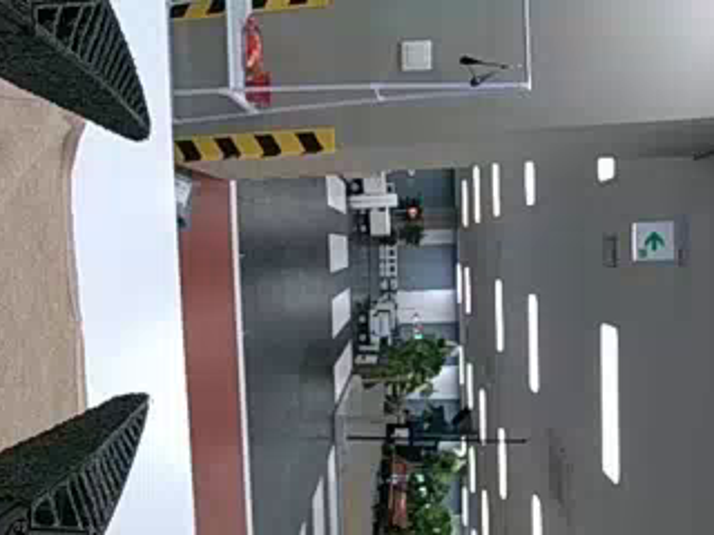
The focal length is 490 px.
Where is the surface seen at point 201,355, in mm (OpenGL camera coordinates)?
(-859, -488, -2652)

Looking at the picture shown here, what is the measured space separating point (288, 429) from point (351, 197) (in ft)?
18.881

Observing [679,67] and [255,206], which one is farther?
[255,206]

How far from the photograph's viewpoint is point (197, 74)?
6.991ft

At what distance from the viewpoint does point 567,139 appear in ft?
7.193

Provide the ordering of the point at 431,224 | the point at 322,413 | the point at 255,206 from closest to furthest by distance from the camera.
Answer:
1. the point at 255,206
2. the point at 322,413
3. the point at 431,224

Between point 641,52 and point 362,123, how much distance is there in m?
1.137

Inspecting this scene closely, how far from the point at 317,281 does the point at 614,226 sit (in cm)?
328.2

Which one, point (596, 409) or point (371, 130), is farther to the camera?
point (596, 409)

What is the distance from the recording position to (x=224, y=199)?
3.010 m

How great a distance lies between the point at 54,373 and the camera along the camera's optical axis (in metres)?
0.391

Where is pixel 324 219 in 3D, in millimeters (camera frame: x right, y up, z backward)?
(-437, 643, -6481)

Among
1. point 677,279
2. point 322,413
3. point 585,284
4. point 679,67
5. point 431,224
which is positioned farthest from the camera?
point 431,224

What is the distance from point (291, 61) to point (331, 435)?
5281 mm

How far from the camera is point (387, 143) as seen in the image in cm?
209.9

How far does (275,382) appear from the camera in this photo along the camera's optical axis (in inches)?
156.99

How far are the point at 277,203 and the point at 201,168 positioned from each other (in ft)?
5.872

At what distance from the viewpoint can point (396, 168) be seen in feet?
8.998

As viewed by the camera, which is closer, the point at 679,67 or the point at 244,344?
the point at 679,67

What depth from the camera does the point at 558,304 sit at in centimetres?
531.0

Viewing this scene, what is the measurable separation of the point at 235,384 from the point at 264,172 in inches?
54.67

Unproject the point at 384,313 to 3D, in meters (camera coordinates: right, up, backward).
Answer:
(0.560, -0.931, -9.893)

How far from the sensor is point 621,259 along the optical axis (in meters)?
3.671
